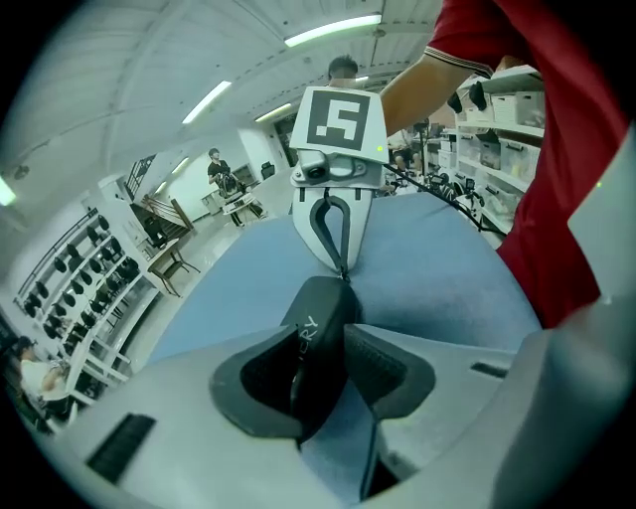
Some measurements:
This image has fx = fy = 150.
> What distance is the spot at pixel [376, 282] from the camera at?
0.194 m.
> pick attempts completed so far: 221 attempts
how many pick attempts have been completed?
221 attempts
> Identify the one closer to the camera: the spot at pixel [359, 191] or the spot at pixel [264, 193].
The spot at pixel [359, 191].
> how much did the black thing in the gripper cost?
i can't tell its price from a photo.
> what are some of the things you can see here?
grippers, a black object, a blue surface, shelves, people, ceiling lights
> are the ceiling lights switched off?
no, the ceiling lights are on.
> What is the distance between the camera and the case at [320, 333]?
0.100 m.
> How far away from the viewer does the spot at pixel [203, 210] sit?
4.915 m.
